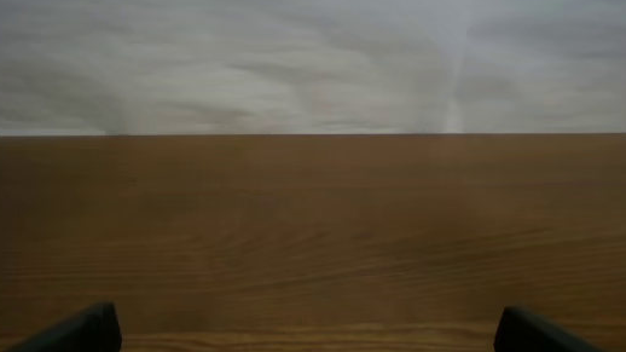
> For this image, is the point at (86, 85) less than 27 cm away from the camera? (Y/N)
N.
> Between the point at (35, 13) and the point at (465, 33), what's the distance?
approx 60.9 cm
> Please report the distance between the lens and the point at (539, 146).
62.4 cm or so.
